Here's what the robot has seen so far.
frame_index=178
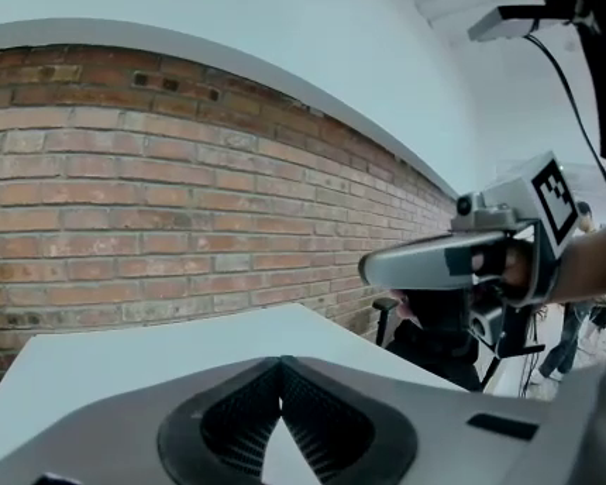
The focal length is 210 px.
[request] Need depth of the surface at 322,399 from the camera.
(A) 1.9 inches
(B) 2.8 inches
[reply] (B)
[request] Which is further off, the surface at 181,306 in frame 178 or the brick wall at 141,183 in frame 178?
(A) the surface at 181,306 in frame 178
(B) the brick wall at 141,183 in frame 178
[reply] (A)
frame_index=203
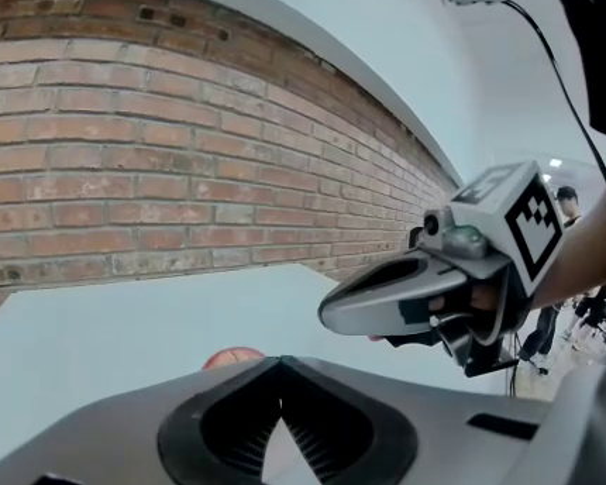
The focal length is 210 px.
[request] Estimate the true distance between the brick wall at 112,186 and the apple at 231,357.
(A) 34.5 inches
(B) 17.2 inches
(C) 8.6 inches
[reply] (B)
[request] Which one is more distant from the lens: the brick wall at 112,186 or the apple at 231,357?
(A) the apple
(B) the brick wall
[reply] (B)
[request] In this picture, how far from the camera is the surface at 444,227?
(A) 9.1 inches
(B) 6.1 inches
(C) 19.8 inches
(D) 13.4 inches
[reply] (B)
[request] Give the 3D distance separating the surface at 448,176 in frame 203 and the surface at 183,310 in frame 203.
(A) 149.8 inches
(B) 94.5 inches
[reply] (B)
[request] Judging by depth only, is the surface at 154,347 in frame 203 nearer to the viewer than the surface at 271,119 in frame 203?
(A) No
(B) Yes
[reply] (B)
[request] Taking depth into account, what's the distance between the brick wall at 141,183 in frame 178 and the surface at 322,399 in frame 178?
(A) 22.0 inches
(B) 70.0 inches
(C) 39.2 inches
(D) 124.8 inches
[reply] (A)
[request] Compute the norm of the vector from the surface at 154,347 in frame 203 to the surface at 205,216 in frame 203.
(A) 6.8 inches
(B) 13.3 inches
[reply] (B)
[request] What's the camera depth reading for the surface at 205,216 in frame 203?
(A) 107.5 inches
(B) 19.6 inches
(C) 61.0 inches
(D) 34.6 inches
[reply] (B)
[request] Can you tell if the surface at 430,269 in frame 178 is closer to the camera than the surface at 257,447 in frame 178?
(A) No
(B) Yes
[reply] (A)
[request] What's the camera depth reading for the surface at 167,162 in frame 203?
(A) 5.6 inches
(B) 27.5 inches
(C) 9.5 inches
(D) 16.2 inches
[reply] (D)
